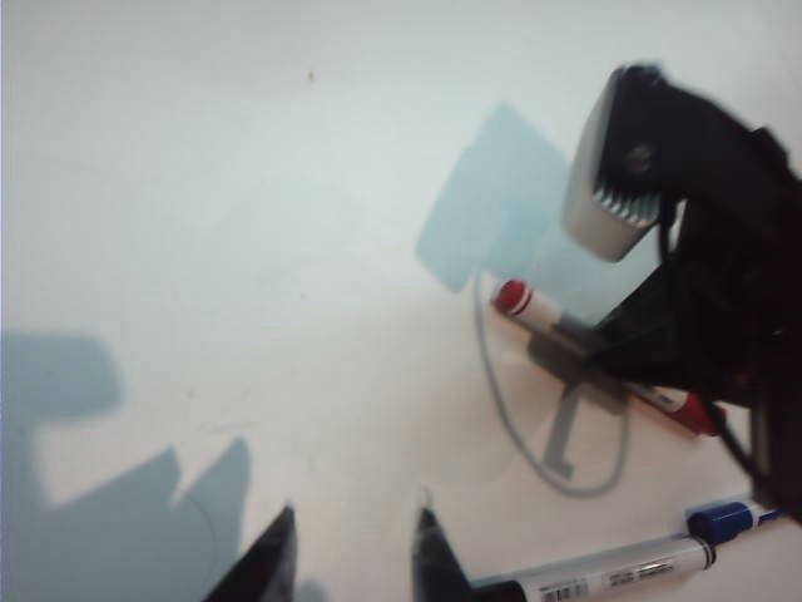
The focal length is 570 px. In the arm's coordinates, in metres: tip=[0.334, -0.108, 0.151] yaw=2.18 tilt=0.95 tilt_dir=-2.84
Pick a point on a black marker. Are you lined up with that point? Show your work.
Black marker: pixel (614, 566)
Going straight down, the gripper lands at: (247, 528)
Offset right in the image ≈ 0.154 m
Offset up in the image ≈ -0.011 m
Image right, in the arm's axes = (cos(yaw), sin(yaw)) = (cos(2.18), sin(2.18)) = (-0.572, 0.820)
Image up, in the arm's axes = (-sin(yaw), cos(yaw)) = (-0.820, -0.572)
Move = offset right * image right + offset up * image up = 0.154 * (-0.572, 0.820) + (-0.011) * (-0.820, -0.572) = (-0.079, 0.133) m
New position = tip + move = (0.334, -0.108) + (-0.079, 0.133) = (0.255, 0.025) m
Length of the move = sqrt((-0.079)^2 + 0.133^2) = 0.155 m
Lined up (within 0.02 m)? 0.155 >= 0.02, so no
